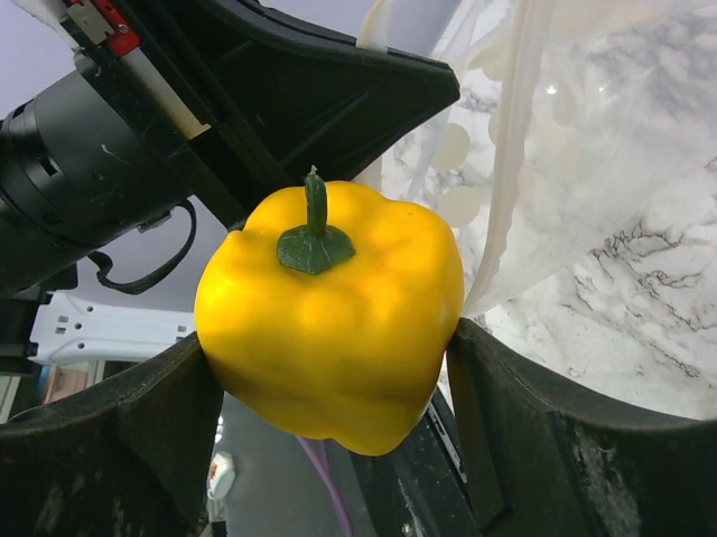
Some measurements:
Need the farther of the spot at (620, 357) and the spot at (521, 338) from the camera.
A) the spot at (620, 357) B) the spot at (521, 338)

B) the spot at (521, 338)

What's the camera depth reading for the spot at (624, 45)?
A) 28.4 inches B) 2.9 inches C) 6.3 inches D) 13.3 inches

D) 13.3 inches

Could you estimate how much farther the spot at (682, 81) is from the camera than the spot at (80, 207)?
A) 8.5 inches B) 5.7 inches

B) 5.7 inches

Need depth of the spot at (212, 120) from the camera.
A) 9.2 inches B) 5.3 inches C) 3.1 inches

B) 5.3 inches

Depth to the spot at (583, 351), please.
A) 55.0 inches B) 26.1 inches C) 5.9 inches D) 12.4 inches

D) 12.4 inches

